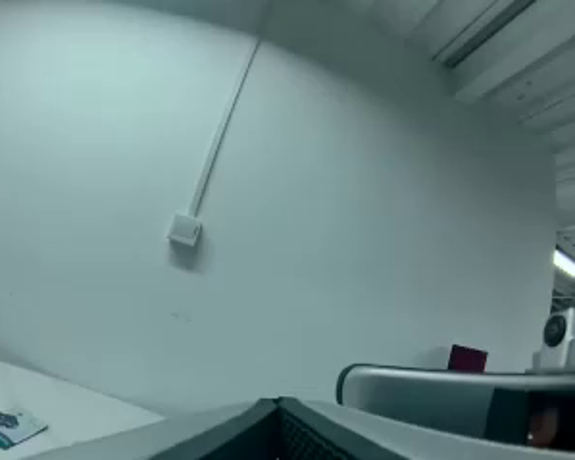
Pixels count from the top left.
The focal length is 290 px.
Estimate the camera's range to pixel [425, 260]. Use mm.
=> 1159 millimetres.
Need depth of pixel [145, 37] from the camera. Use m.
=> 1.004 metres.
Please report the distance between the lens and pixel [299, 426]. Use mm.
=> 82 millimetres.
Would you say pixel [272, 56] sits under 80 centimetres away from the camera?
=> No.
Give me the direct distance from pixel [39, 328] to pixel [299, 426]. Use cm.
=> 107.3 centimetres.
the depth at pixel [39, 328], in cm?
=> 73.8 centimetres.
